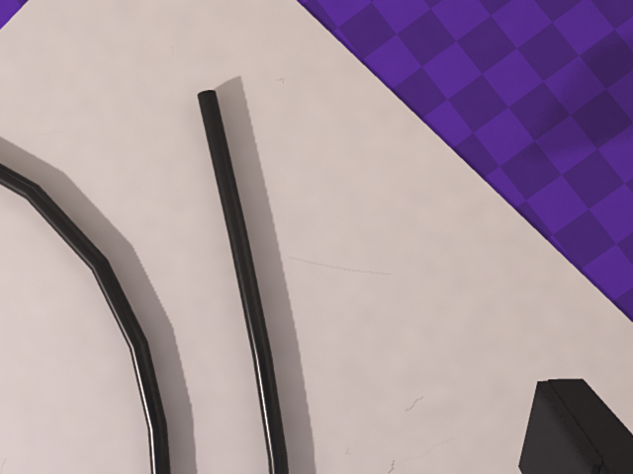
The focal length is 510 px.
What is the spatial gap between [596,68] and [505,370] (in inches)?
4.32

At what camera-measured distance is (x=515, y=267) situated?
0.183m

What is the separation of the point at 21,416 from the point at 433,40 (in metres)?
0.204

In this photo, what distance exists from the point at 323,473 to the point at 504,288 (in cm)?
9.1

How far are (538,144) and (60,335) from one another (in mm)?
185

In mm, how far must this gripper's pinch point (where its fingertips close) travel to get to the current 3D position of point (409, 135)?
122

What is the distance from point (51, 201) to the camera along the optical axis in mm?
180

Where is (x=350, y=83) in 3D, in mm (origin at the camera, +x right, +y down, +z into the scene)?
(12, -55, 186)

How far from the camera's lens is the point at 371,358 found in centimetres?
18.3

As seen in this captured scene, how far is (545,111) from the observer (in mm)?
186

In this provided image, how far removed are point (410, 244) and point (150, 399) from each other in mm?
107

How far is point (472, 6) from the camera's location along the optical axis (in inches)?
7.36

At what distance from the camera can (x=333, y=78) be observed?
0.186 meters

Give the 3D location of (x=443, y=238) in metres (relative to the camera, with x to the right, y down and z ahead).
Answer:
(0.044, 0.001, 0.184)

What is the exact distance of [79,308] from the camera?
0.184m

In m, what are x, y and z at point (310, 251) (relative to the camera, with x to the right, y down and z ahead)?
(-0.002, 0.005, 0.184)

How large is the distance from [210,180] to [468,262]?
0.096 meters

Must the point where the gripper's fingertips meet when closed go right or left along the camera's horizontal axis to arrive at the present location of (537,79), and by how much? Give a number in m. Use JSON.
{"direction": "right", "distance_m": 0.091}

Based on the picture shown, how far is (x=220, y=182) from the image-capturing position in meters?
0.178

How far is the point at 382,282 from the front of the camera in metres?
0.184

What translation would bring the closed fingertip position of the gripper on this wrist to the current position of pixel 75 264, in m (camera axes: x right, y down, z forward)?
(-0.076, -0.028, 0.084)
